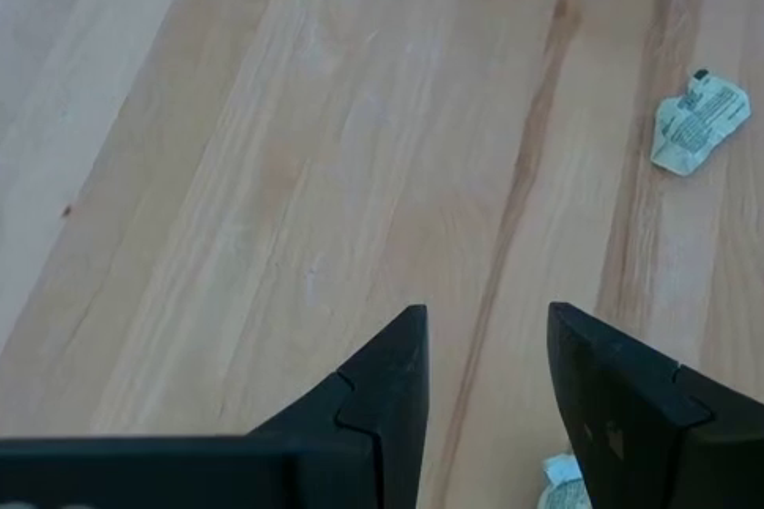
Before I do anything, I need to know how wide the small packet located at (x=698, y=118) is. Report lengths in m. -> 0.031 m
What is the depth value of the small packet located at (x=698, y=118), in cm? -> 23.1 cm
